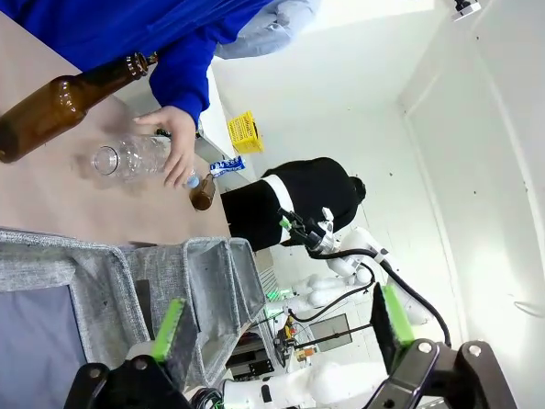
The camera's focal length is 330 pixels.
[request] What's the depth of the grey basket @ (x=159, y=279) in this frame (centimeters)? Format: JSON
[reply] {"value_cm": 42.3}
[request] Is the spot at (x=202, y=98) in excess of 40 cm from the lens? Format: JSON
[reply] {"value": true}
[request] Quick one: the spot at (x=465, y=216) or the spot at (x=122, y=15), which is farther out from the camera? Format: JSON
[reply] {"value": "spot at (x=465, y=216)"}
